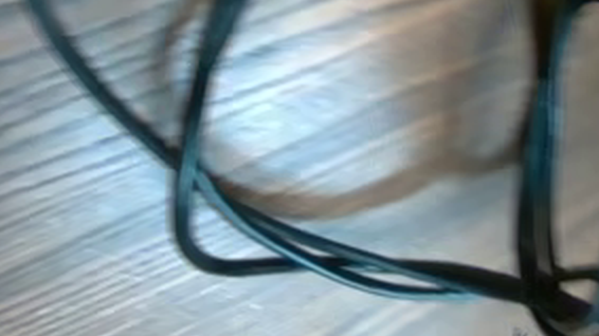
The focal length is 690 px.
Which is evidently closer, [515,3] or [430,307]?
[515,3]

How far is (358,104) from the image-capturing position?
20.0cm

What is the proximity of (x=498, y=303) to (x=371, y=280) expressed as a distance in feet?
0.247

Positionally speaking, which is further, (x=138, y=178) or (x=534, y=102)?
(x=534, y=102)

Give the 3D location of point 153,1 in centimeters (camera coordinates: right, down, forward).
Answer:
(-3.3, -3.9, 16.3)

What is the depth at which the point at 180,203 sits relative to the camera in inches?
7.96

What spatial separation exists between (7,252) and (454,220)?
0.473 feet

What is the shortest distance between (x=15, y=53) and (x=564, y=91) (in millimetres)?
166

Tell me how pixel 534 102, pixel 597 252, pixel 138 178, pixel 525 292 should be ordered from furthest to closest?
pixel 597 252 > pixel 525 292 > pixel 534 102 > pixel 138 178

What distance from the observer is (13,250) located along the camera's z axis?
0.637 ft

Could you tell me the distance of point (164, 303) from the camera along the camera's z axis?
0.225 metres

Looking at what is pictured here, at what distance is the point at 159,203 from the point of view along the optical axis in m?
0.200

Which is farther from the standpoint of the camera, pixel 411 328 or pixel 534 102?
pixel 411 328

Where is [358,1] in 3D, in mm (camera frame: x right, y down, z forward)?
(16, -44, 179)

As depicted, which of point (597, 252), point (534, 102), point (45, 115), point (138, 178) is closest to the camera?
point (45, 115)

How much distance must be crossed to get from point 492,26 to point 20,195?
0.452 ft

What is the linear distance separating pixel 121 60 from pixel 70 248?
0.061 meters

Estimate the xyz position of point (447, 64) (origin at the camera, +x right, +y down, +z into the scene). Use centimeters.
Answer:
(4.5, -3.1, 20.2)

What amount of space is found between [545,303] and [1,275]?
18.0cm

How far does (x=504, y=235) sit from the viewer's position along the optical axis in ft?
0.861

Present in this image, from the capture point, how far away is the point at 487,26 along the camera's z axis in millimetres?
198

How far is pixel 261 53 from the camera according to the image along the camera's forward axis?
180 millimetres

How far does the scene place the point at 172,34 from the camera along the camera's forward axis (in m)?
0.169
